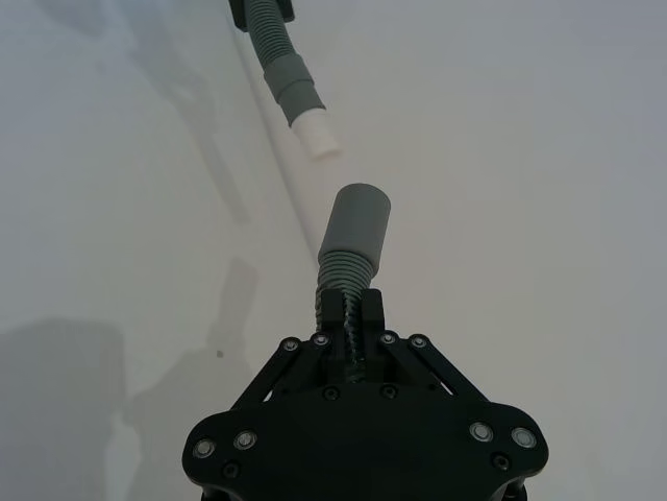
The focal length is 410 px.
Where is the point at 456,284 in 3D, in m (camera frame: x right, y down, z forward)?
(0.109, 0.029, 0.356)

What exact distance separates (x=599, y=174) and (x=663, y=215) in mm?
68

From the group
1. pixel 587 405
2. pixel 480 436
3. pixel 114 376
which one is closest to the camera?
pixel 480 436

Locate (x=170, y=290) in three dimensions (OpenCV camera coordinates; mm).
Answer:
(-109, 27, 278)

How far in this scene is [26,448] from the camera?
0.589 ft

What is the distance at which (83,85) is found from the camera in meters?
0.29

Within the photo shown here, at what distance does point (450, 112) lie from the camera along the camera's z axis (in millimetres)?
400

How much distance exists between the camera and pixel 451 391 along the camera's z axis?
133mm

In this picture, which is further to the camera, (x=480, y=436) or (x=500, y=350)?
(x=500, y=350)

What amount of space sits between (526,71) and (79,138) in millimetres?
415

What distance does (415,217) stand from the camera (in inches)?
14.48

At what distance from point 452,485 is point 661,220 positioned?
16.06 inches

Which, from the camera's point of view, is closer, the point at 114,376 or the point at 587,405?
the point at 114,376

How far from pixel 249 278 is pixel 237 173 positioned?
8.6 cm

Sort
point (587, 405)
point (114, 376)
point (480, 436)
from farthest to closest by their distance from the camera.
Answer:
point (587, 405)
point (114, 376)
point (480, 436)

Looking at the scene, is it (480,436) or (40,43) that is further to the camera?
(40,43)

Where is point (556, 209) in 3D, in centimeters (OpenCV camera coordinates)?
(20.7, -3.8, 37.7)

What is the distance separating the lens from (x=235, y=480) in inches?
3.72

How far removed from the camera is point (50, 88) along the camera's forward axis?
0.28 meters

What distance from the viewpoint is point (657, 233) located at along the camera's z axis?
0.37 m

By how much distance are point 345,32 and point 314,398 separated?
0.38 metres

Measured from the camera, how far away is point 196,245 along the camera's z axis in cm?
31.5

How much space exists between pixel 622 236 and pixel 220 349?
1.186ft
